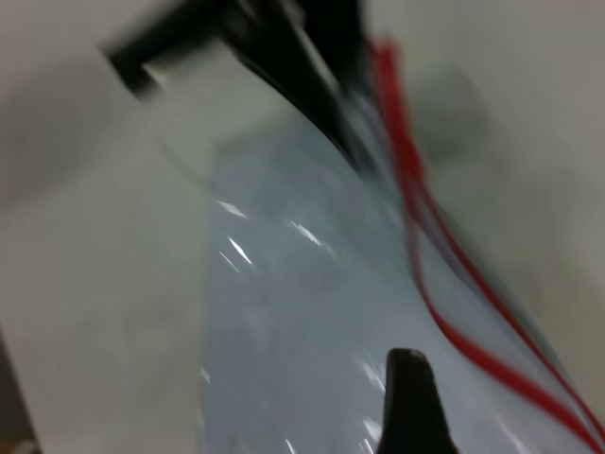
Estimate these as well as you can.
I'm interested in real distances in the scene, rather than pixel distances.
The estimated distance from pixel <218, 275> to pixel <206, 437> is 4 inches.
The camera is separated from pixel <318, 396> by 12 inches.
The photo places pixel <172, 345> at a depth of 14 inches.
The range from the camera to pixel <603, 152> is 12 inches.
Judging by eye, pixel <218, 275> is 14 inches from the camera.
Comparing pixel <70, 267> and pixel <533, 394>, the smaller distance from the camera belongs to pixel <533, 394>.
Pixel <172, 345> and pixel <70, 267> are 4 inches apart.
